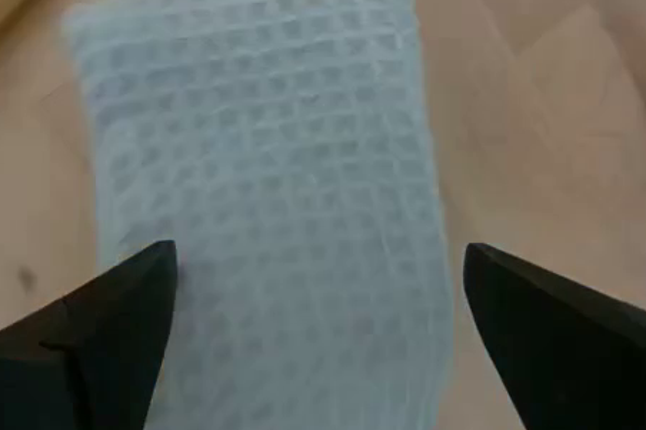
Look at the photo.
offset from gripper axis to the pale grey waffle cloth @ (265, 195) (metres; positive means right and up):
[-0.015, 0.004]
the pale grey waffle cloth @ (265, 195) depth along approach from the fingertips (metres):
0.033
